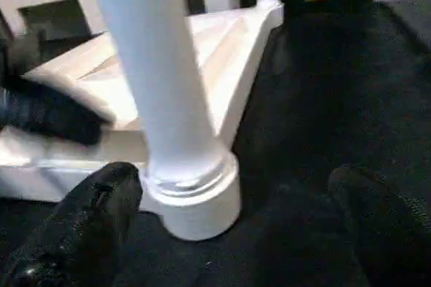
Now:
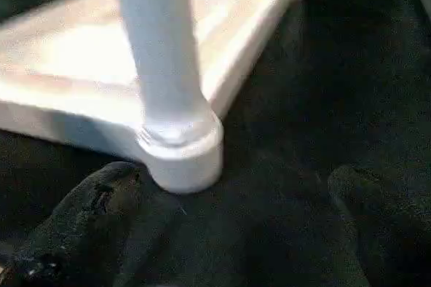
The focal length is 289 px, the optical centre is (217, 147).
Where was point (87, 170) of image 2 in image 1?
hidden
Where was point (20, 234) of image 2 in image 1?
out of view
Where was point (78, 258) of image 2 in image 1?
on the gripper
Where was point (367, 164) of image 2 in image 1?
[391, 178]
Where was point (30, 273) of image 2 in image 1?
on the gripper
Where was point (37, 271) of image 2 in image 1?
on the gripper
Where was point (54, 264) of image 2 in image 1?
on the gripper
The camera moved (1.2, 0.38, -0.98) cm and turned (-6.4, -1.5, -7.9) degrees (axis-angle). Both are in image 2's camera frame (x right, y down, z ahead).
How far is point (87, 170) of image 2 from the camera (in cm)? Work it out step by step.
Same point in image 1: hidden, so can't triangulate
Depth by eye ≈ 20.2 cm
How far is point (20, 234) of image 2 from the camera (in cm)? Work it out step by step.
Same point in image 1: out of view, so can't triangulate
Depth by eye ≈ 16.6 cm
